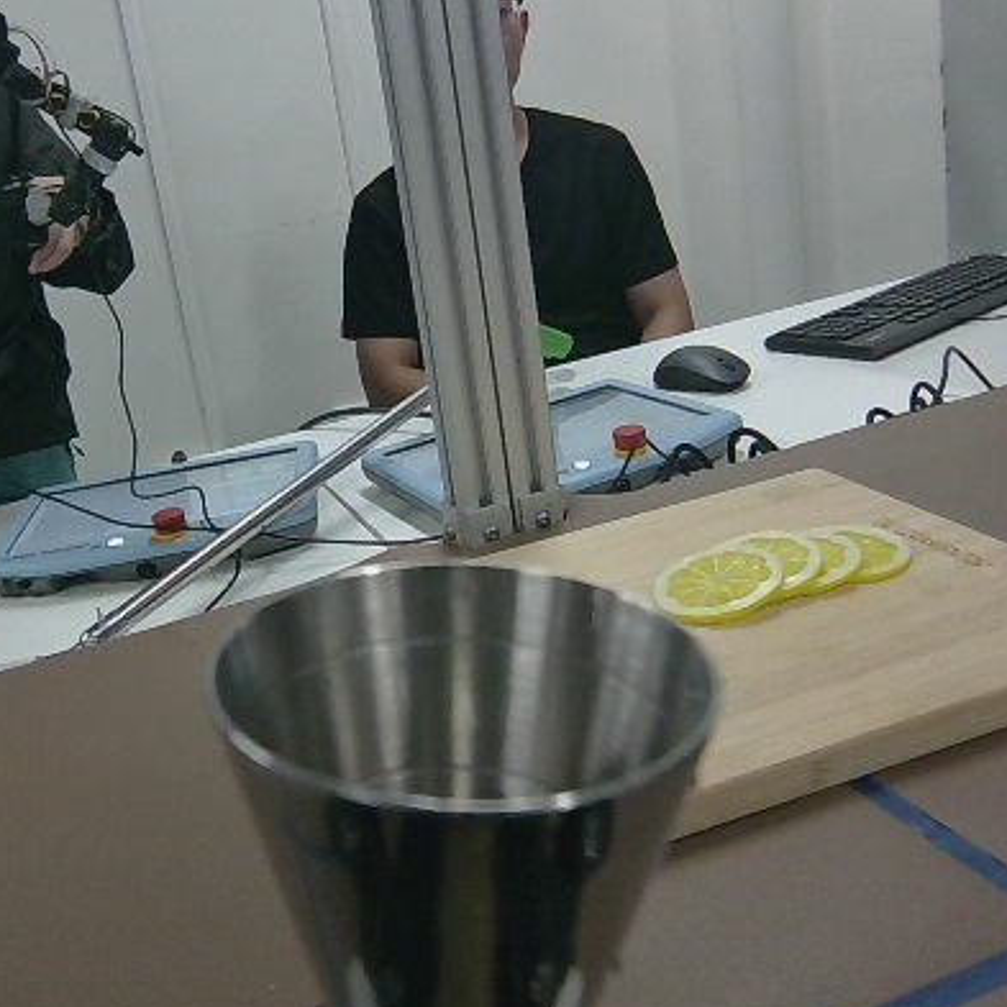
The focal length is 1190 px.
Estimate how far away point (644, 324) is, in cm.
179.9
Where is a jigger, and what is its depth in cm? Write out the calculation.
Pixel: (462, 890)
Edges: (249, 803), (677, 803)
Size in the image = 677 - 249 = 428 px
Real size ≈ 6.0 cm
Distance = focal length · real size / size in the image = 1190 · 6.0 / 428 = 16.7 cm
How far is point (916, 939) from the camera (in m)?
0.349
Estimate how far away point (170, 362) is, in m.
2.573
